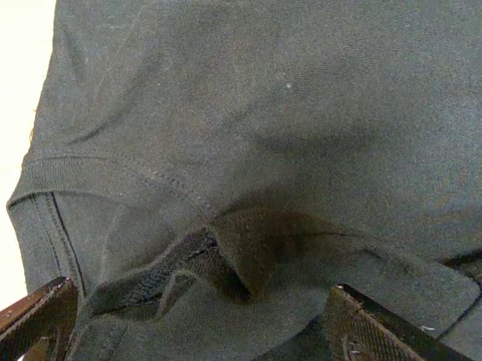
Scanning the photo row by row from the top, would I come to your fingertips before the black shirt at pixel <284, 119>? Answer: No.
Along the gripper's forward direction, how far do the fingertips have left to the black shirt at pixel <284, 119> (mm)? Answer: Approx. 78 millimetres.
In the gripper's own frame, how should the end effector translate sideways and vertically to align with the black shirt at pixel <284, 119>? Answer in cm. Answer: Right by 3.8 centimetres, up by 3.1 centimetres.
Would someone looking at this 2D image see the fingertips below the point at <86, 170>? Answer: Yes.
